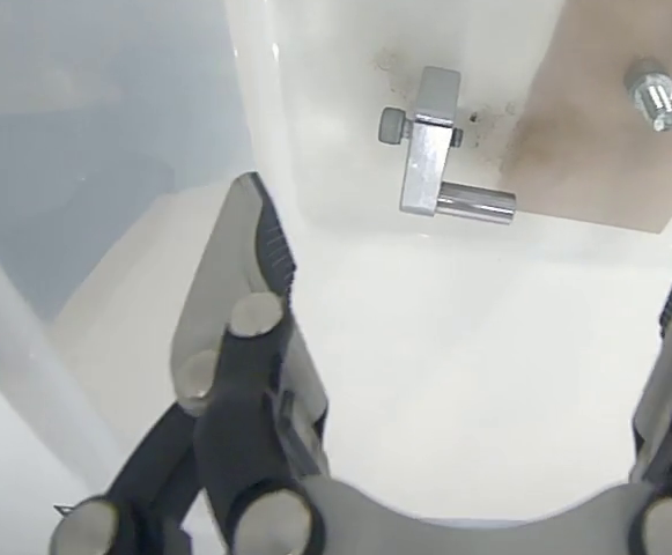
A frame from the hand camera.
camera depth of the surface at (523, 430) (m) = 0.30
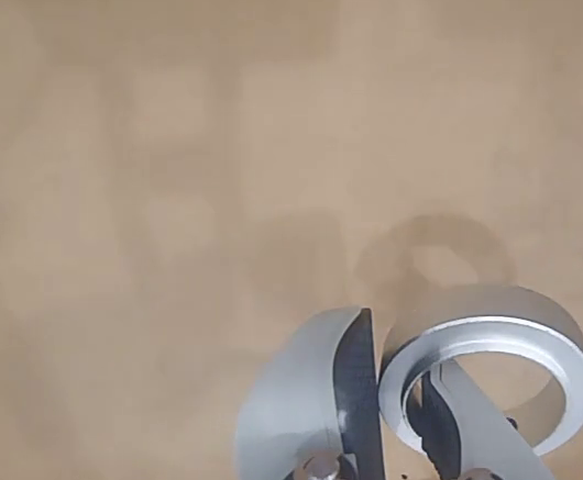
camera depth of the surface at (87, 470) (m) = 0.19
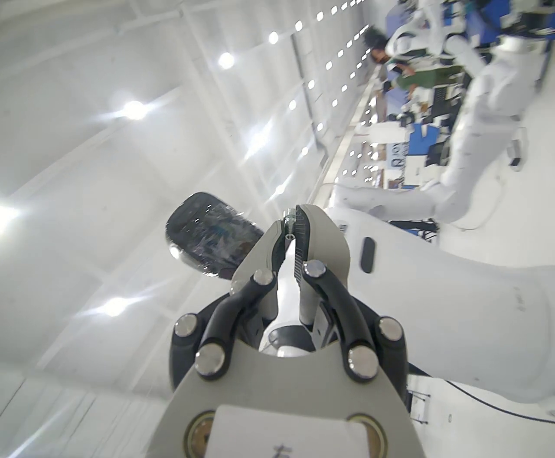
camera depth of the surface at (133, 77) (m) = 2.94
